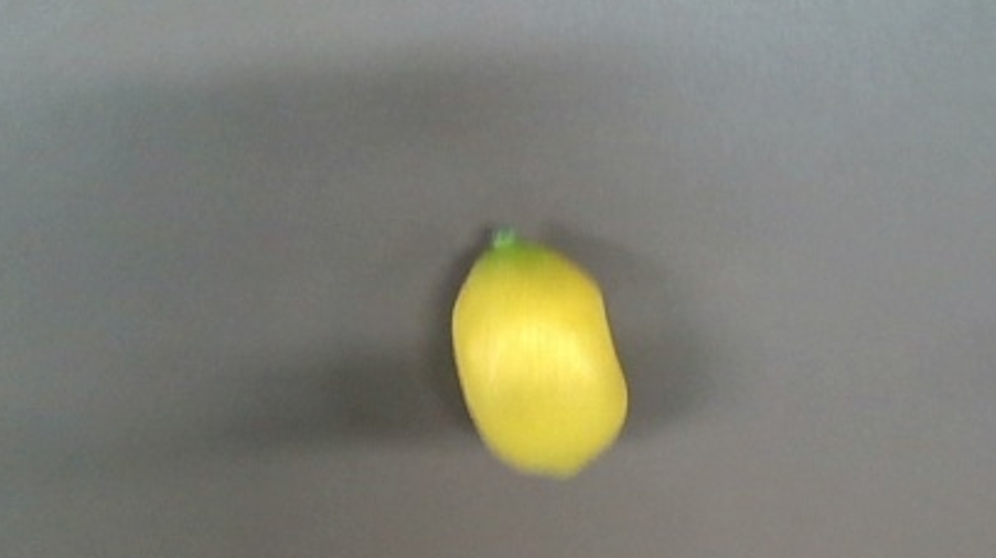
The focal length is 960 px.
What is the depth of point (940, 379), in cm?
38.6
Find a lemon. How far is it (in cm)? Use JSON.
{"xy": [542, 379], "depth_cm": 33.6}
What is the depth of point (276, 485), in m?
0.415
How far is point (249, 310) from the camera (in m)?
0.385
